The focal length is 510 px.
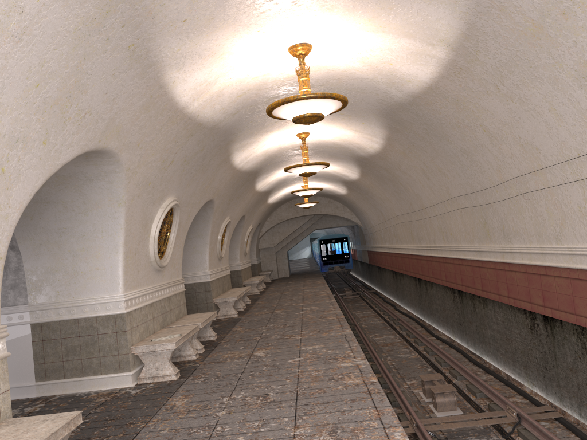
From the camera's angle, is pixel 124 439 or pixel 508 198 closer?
pixel 124 439

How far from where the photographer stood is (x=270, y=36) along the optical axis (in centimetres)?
574

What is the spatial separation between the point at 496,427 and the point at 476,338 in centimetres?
363

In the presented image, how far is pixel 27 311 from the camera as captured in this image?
681 centimetres

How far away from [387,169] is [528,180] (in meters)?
6.19

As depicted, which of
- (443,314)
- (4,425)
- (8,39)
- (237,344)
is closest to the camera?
(8,39)

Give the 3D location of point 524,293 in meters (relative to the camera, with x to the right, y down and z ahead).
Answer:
(3.37, 1.06, 7.40)

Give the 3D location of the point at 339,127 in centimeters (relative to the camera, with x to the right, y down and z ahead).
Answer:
(94, -191, 1049)

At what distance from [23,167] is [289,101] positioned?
113 inches

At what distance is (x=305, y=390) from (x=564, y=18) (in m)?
4.34

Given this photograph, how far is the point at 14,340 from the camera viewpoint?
681cm

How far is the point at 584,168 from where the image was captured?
5215 millimetres

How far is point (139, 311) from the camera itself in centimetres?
733

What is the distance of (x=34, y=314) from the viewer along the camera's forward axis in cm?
682

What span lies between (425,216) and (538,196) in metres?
5.99

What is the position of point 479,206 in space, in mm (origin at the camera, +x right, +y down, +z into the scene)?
(3135, -227, 8567)

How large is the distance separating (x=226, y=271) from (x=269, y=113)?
979 cm

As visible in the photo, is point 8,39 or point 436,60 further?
point 436,60

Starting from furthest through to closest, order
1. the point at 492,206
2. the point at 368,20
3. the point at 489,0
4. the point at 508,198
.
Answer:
1. the point at 492,206
2. the point at 508,198
3. the point at 368,20
4. the point at 489,0

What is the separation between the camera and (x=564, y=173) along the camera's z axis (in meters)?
5.63

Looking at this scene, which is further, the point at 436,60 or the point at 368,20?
the point at 436,60

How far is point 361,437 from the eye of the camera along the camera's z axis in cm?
410

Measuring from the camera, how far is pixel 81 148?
16.1 feet
